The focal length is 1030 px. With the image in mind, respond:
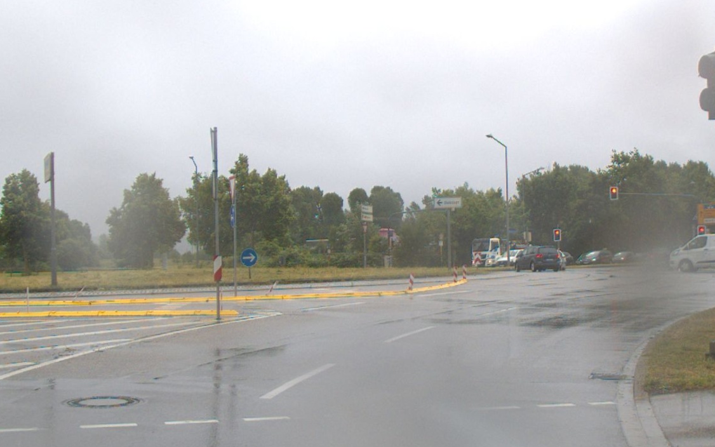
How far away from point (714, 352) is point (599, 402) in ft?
10.2

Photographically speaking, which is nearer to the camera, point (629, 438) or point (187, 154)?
point (629, 438)

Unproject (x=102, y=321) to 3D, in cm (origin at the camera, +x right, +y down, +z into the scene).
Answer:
(-502, 184, 2032)

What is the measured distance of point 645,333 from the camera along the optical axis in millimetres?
16688

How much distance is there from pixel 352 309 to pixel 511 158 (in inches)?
920

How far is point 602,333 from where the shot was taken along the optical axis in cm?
1709

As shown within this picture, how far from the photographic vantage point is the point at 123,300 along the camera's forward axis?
1037 inches

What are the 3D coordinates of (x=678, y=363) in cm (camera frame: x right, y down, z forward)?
(385, 160, 1213)

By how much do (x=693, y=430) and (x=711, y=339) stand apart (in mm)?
6779

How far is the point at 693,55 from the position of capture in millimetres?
8659

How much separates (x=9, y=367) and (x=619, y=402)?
24.5 feet

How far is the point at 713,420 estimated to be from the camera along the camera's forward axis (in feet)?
28.6

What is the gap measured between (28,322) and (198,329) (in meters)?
3.70

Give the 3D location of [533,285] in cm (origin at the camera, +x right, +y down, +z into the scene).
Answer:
(575, 193, 3328)

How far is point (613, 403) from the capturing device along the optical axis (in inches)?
402

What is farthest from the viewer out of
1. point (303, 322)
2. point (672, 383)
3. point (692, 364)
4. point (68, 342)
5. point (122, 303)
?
point (122, 303)

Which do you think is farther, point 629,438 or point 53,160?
point 53,160

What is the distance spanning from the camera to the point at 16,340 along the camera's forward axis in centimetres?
1633

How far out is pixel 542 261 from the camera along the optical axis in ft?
217

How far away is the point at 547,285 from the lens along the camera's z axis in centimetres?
3302

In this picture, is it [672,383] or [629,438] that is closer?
[629,438]

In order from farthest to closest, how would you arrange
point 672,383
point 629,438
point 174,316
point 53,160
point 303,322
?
point 53,160, point 174,316, point 303,322, point 672,383, point 629,438

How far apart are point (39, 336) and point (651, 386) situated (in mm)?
10530
